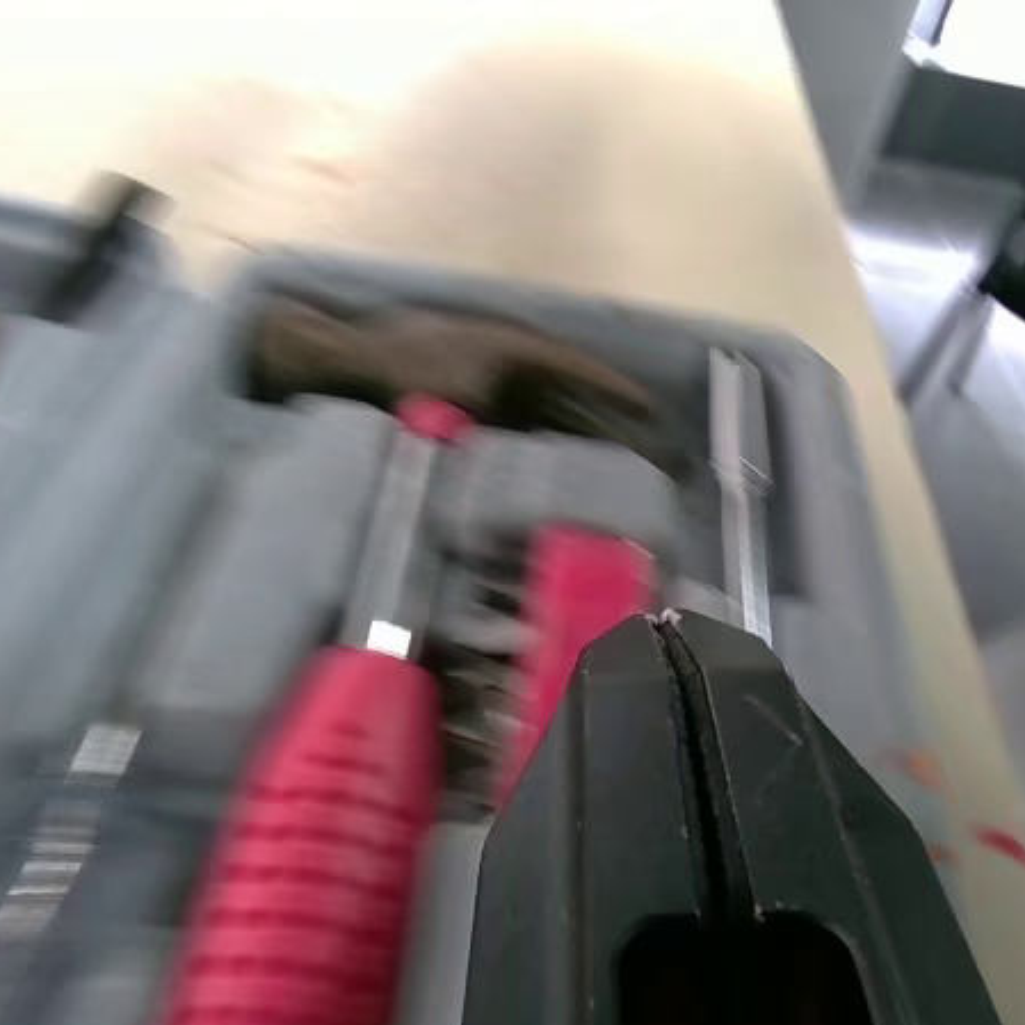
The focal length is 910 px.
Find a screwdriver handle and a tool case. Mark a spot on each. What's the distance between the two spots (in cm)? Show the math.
Screwdriver handle: pixel (288, 969), depth ≈ 8.7 cm
Tool case: pixel (51, 763), depth ≈ 10.2 cm
Gap in the image plane ≈ 3.6 cm
Depth gap = 10.2 - 8.7 = 1.5 cm
Distance = √(gap in the image plane² + depth gap²) = √(3.6² + 1.5²) = 3.9 cm
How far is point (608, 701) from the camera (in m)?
0.072
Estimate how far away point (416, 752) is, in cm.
10.9
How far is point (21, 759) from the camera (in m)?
0.101
